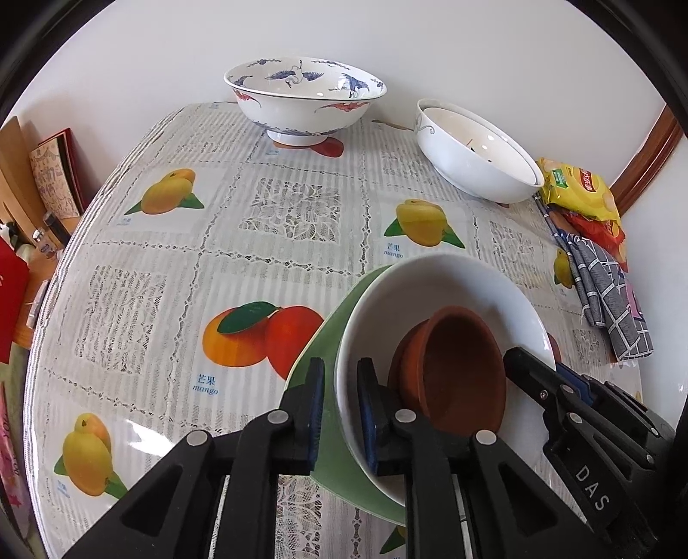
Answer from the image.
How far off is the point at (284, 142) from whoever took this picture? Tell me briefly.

The point at (284, 142) lies at roughly 0.261m from the camera.

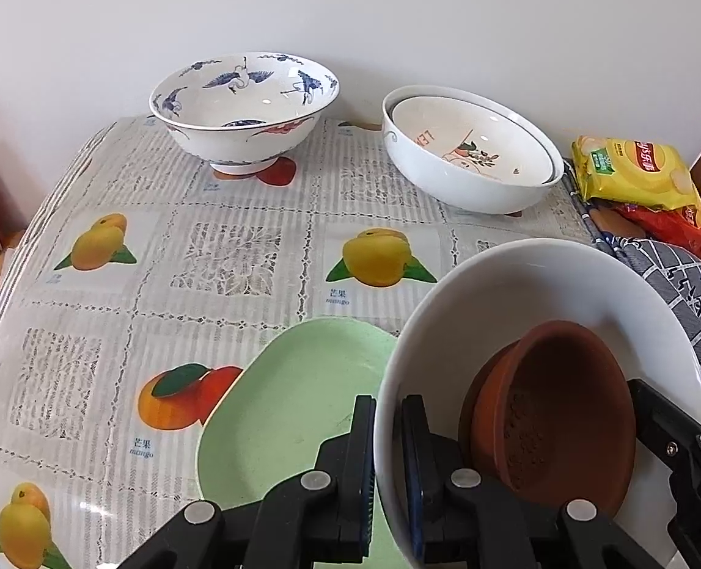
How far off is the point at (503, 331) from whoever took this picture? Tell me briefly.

The point at (503, 331) lies at roughly 0.122m from the camera.

